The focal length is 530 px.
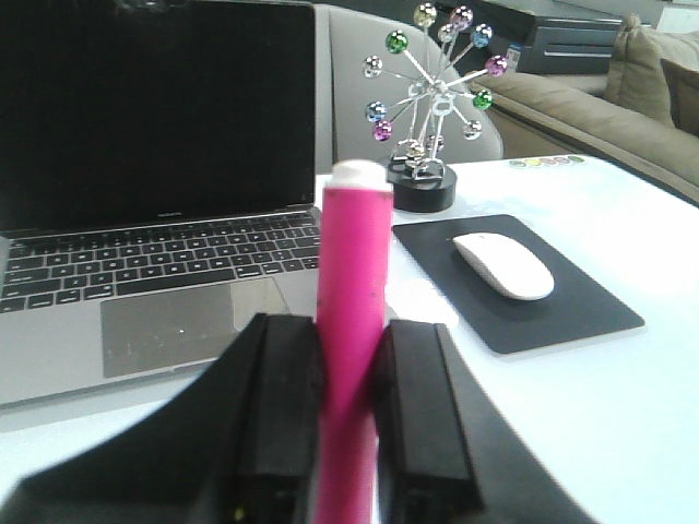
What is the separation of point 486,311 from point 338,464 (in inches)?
15.03

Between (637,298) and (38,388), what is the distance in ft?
1.67

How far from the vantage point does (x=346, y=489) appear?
114mm

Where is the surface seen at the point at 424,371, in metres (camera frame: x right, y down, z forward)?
(0.013, 0.024, 0.094)

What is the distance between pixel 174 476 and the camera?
0.07 metres

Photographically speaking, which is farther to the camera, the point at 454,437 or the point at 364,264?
the point at 364,264

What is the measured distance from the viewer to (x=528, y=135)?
1.47 meters

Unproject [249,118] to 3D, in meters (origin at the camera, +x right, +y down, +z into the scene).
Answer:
(-0.100, -0.118, 0.532)

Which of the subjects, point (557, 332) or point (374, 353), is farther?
point (557, 332)

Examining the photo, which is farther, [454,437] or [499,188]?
[499,188]

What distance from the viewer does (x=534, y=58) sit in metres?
1.74

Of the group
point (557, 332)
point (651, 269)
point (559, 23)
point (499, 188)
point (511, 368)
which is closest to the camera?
point (511, 368)

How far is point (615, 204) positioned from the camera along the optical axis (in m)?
0.71

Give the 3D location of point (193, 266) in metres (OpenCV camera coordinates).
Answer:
(-0.137, 0.026, 0.470)

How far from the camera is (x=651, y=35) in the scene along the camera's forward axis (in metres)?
1.48

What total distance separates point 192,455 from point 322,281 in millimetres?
46

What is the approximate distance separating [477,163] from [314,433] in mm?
737

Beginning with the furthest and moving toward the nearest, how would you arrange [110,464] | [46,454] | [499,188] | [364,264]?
1. [499,188]
2. [46,454]
3. [364,264]
4. [110,464]

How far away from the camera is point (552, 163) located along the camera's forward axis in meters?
0.81

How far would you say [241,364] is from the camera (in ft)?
0.31

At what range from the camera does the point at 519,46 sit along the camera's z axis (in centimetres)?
174.0

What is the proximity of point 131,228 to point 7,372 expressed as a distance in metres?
0.19

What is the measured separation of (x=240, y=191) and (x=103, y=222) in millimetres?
133
